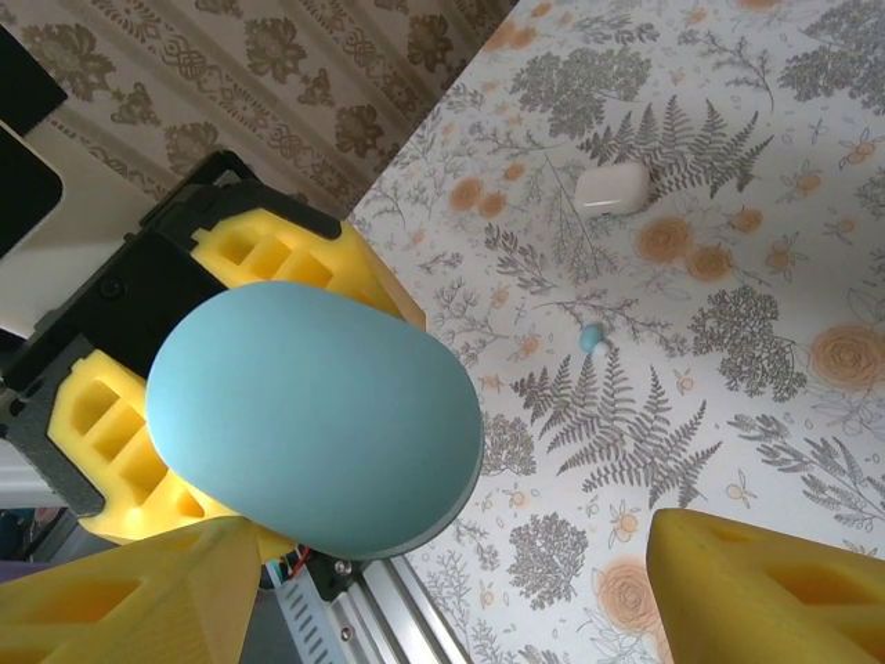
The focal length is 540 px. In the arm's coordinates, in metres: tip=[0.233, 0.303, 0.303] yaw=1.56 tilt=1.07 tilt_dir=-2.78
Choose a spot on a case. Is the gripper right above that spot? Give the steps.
Case: pixel (315, 419)
Spot straight below the gripper: (453, 537)
Gap right in the picture ≈ -0.006 m
Gap up in the picture ≈ 0.014 m
Picture right, in the arm's axes = (cos(yaw), sin(yaw)) = (cos(1.56), sin(1.56)) = (0.011, 1.000)
Picture up, in the arm's axes = (-sin(yaw), cos(yaw)) = (-1.000, 0.011)
Move = gap right * picture right + gap up * picture up = -0.006 * (0.011, 1.000) + 0.014 * (-1.000, 0.011) = (-0.014, -0.006) m
New position = tip + move = (0.233, 0.303) + (-0.014, -0.006) = (0.219, 0.297) m
Length of the move = sqrt((-0.014)^2 + (-0.006)^2) = 0.015 m
Lined up (within 0.02 m)? 0.015 < 0.02, so yes
